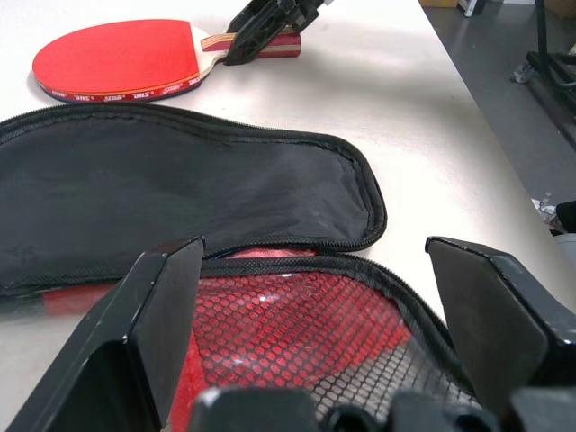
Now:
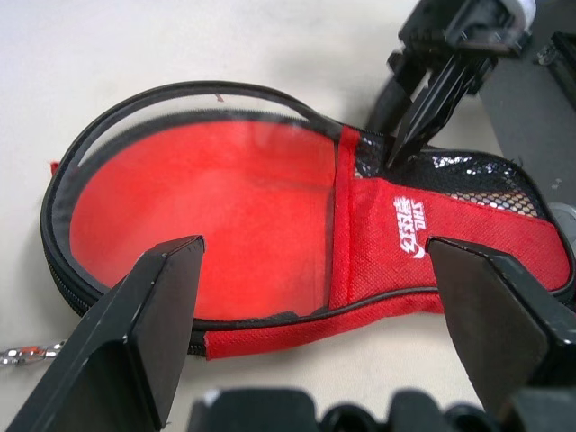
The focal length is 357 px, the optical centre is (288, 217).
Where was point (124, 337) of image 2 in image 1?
on the gripper
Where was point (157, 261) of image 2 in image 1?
on the gripper
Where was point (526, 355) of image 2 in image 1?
on the gripper
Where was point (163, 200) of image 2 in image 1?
hidden
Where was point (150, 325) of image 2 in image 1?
on the gripper
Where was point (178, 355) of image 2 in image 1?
on the gripper
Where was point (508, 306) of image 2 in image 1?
on the gripper
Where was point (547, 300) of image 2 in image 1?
on the gripper
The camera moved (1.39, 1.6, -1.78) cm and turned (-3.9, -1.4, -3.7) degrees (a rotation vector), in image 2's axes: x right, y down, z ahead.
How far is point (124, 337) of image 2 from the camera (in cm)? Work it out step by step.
In image 1: it moves with the camera, so can't triangulate
Depth by eye ≈ 5.7 cm
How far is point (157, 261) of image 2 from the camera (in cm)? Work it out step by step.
In image 1: it moves with the camera, so can't triangulate
Depth by eye ≈ 7.5 cm
